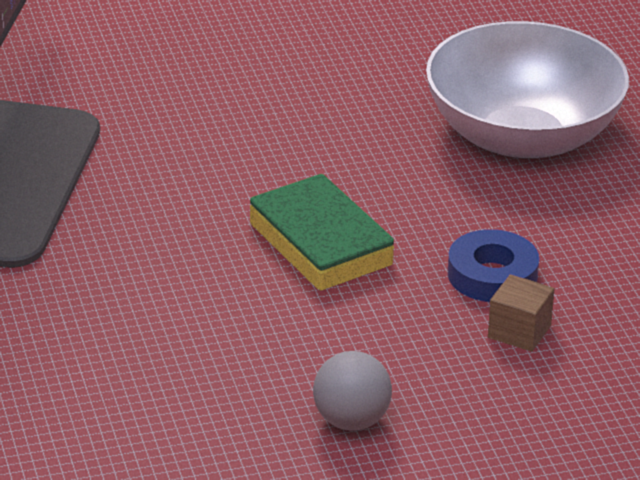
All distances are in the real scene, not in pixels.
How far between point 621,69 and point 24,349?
1.878 ft

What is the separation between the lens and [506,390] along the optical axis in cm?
187.5

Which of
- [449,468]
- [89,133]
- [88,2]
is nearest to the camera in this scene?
[449,468]

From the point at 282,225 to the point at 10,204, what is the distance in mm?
223

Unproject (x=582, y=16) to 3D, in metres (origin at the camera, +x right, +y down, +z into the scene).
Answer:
(0.238, -0.203, 2.311)

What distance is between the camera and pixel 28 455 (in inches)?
71.04

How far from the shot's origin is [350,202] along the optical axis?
6.629 feet

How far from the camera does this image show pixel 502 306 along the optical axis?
1901mm

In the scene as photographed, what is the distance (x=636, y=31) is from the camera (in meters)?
2.29

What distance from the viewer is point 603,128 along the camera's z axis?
209.7cm

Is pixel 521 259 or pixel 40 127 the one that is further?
pixel 40 127

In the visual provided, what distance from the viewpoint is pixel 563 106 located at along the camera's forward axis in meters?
2.17

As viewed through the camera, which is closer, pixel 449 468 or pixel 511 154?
pixel 449 468

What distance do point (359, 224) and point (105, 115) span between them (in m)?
0.28

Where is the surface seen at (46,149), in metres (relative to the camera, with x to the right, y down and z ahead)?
(-0.226, -0.075, 2.100)

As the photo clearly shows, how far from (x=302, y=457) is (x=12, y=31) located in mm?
629

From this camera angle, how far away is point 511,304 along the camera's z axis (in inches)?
74.74
